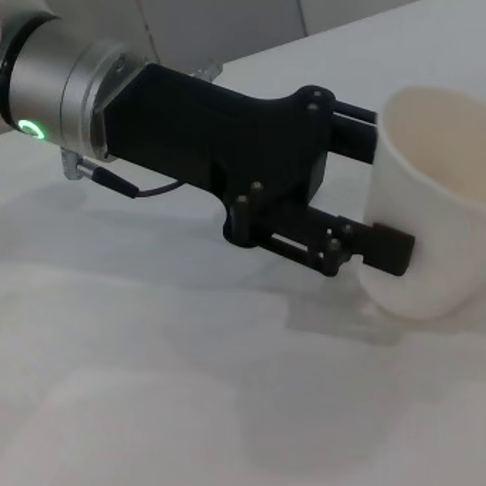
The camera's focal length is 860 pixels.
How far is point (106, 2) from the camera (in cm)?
198.8
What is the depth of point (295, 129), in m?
0.351
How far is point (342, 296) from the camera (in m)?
0.415
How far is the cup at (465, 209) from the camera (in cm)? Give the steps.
Actual size ≈ 9.1 cm
Endpoints: (452, 309), (481, 102)
Apparent size = √((481 − 452)² + (309 − 102)²) = 209 px
Depth = focal length × actual size ÷ apparent size = 860 × 9.1 ÷ 209 = 37.4 cm
